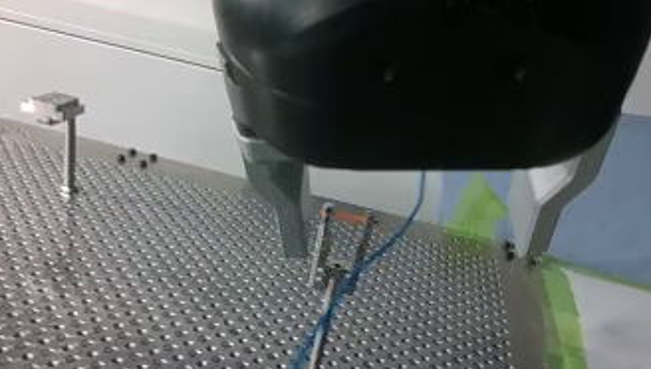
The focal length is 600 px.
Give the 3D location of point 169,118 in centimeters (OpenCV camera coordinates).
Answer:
(-33.2, -14.1, 133.1)

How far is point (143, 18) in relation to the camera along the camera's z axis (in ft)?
4.959

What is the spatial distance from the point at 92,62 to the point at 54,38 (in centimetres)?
8.8

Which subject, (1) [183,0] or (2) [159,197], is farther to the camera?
(1) [183,0]

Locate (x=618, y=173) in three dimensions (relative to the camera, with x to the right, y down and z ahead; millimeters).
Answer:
(508, -20, 1023)

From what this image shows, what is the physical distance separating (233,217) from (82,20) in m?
0.852

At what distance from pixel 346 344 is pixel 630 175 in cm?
72.0

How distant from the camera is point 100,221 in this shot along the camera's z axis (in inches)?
26.34

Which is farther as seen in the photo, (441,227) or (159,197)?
(441,227)

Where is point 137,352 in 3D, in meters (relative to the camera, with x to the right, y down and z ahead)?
(-0.149, 0.134, 0.484)

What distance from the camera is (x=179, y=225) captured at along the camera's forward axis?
69.0 cm

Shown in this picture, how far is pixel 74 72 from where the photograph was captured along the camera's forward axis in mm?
1334

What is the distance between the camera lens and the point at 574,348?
23.38 inches

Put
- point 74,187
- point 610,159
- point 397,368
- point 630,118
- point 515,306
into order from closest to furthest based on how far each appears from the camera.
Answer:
point 397,368
point 515,306
point 74,187
point 610,159
point 630,118

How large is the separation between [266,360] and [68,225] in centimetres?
28.4

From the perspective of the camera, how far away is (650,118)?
1.146 metres

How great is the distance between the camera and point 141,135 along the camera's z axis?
135.7cm

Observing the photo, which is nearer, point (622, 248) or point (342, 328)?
point (342, 328)

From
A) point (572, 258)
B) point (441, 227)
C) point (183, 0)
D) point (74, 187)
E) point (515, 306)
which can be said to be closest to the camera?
point (515, 306)

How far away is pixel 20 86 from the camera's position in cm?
136.5

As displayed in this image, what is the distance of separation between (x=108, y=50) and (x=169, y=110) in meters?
0.167

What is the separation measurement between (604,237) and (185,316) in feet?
2.185

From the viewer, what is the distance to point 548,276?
2.398 feet
